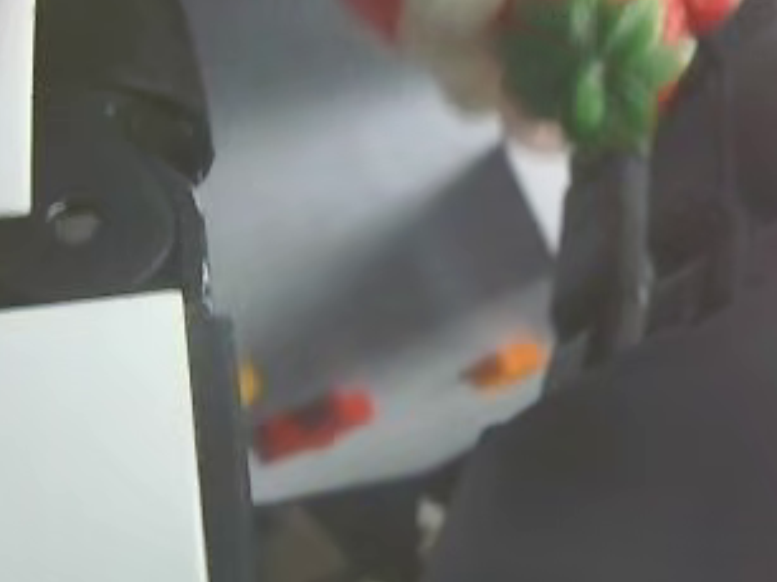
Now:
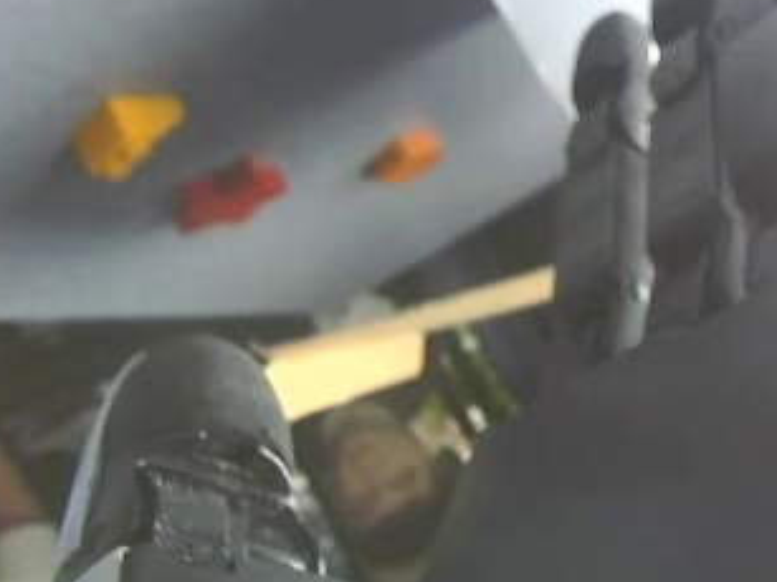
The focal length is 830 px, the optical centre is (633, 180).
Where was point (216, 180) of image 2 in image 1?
[297, 418]
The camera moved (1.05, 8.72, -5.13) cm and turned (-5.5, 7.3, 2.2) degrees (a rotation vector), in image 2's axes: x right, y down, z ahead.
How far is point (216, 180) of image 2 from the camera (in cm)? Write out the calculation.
Same point in image 1: (297, 418)
Lens distortion: small
Corrected for the turn = (297, 418) rotated by (5.5, -7.3, -2.2) degrees = (185, 361)
Parallax in y = 361 − 180 = 181 px
Pixels from centre = 361 − 180 = 181 px
Depth = (focal length × move down − pixels from centre × move ahead) ÷ parallax = (830 × 8.72 − 181 × (-5.13)) ÷ 181 = (7237.6 − (-928.53)) ÷ 181 = 8166.13 ÷ 181 = 45.1 cm
